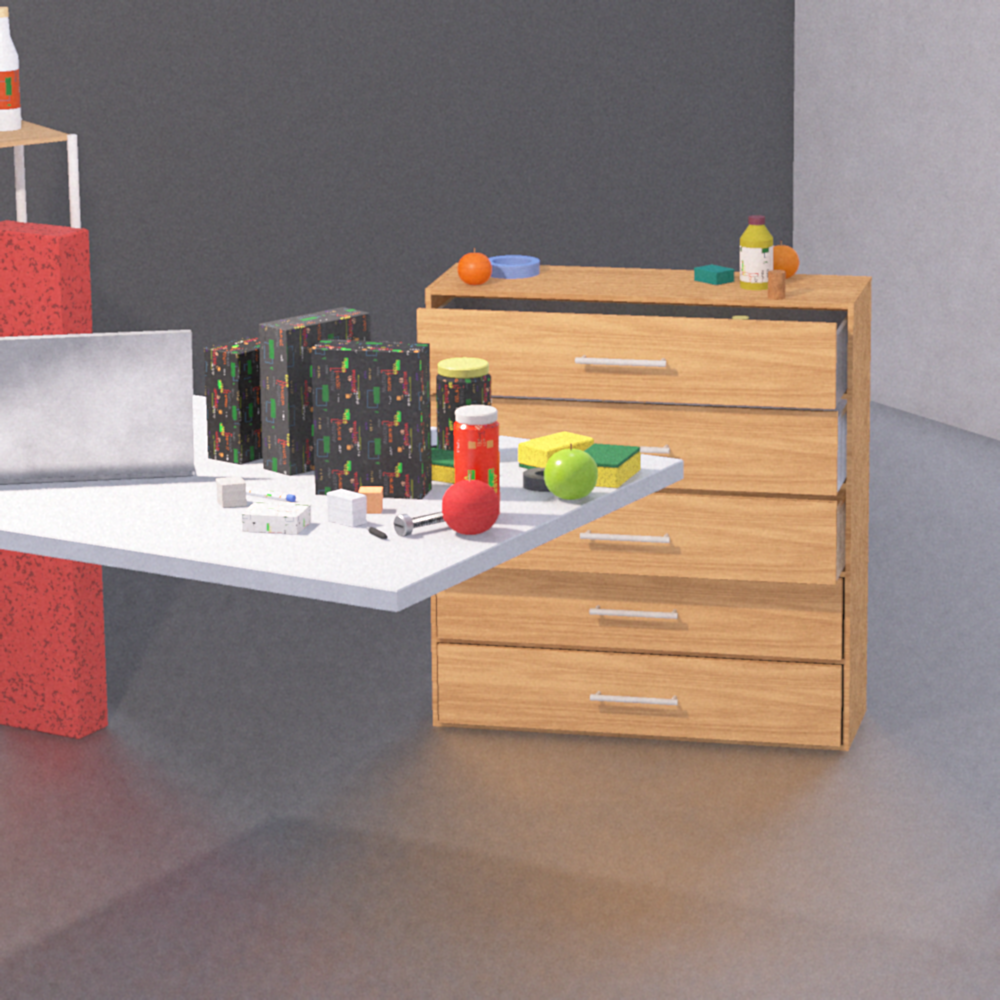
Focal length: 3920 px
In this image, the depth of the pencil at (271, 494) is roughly 5.53 meters.
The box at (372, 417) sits 5.51 meters from the camera.
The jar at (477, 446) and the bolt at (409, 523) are 0.15 meters apart.
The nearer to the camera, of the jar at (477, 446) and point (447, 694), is the jar at (477, 446).
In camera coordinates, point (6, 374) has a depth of 5.57 meters.
